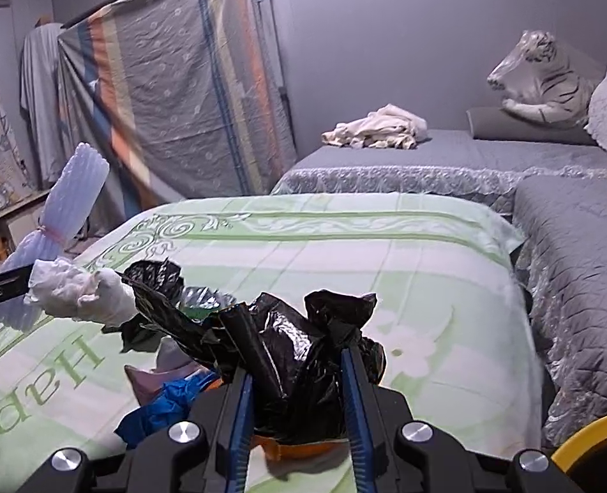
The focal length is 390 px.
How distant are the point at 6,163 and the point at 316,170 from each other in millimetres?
2563

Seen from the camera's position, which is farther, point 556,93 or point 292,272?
point 556,93

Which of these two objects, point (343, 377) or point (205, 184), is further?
point (205, 184)

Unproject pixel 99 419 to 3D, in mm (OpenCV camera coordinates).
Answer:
(-188, 159, 301)

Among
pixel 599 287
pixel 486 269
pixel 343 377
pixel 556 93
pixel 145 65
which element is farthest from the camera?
pixel 145 65

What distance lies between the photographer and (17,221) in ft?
7.93

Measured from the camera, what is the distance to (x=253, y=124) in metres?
2.05

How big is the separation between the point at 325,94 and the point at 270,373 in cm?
245.1

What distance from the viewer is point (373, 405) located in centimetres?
8.7

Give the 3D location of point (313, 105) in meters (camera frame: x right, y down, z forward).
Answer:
(0.062, -0.900, 2.397)

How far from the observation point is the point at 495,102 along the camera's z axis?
2.00 meters

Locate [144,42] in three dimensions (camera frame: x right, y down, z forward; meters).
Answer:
(-0.957, -1.241, 2.003)

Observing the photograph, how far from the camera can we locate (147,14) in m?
1.92

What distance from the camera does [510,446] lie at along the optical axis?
0.809 ft

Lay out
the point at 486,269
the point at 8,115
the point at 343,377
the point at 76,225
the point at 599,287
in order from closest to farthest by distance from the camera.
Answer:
the point at 343,377, the point at 76,225, the point at 486,269, the point at 599,287, the point at 8,115

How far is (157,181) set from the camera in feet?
7.74

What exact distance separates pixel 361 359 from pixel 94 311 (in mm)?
167

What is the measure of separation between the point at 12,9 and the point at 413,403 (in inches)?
153.52

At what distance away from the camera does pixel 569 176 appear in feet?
3.90

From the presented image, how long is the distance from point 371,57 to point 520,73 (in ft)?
2.94

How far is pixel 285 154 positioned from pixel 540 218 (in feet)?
5.11

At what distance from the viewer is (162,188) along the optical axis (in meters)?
2.35

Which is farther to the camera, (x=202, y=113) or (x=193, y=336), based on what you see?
(x=202, y=113)
